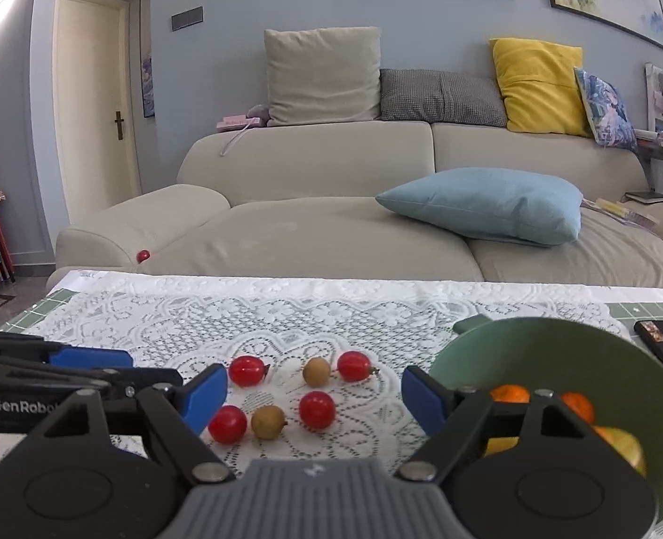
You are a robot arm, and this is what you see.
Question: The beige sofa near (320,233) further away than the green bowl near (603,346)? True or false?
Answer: true

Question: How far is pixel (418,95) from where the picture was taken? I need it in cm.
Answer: 116.3 cm

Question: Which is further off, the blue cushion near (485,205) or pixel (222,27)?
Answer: pixel (222,27)

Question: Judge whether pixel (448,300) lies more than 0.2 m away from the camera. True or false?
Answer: true

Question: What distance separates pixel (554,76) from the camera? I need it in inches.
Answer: 40.3 in

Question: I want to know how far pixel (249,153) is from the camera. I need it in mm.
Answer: 1249 mm

